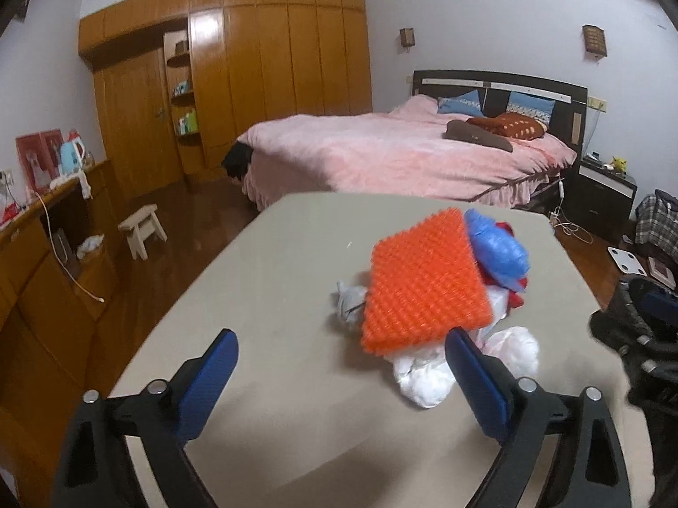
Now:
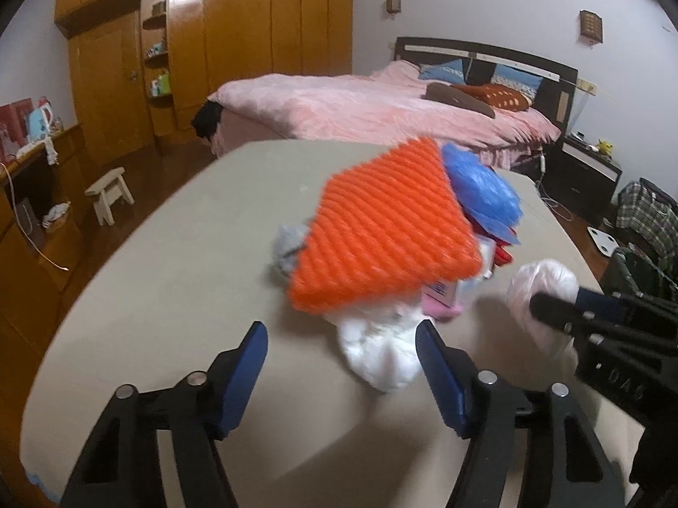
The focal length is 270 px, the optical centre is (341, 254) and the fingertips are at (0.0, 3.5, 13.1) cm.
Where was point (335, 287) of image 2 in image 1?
[395, 337]
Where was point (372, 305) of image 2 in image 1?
[419, 348]
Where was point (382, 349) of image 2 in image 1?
[425, 377]
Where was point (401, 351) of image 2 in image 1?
[438, 378]
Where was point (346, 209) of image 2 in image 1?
[395, 275]
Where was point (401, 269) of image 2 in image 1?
[439, 324]
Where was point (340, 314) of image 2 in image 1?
[396, 354]
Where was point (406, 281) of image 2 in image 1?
[443, 332]
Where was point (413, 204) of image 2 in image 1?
[445, 273]
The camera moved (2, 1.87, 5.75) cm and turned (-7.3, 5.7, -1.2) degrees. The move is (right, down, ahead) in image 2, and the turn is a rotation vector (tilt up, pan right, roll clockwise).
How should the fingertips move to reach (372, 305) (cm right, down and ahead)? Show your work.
In image 1: (419, 348)
Lens distortion: too large to triangulate
Depth ~ 13.4 cm
Right of the camera = (x - centre x) * depth / focal length = (372 - 341) * 13.4 / 270 = 1.5 cm
Down from the camera = (y - centre y) * depth / focal length = (305 - 254) * 13.4 / 270 = 2.5 cm
Offset = (right, down, depth) - fingertips = (1.5, 2.5, 13.4) - (0.0, 3.5, 13.1) = (1.5, -1.0, 0.3) cm
Is that point where the fingertips would close? maybe
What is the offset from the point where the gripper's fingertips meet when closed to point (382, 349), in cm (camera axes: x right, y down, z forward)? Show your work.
In image 1: (425, 377)
Lens distortion: too large to triangulate
Depth ~ 14.1 cm
Right of the camera ~ 2.3 cm
Down from the camera ~ 5.3 cm
Offset = (right, down, depth) - fingertips = (2.3, 5.3, 14.1) - (0.0, 3.5, 13.1) = (2.3, 1.8, 1.0) cm
Is that point where the fingertips would close? no
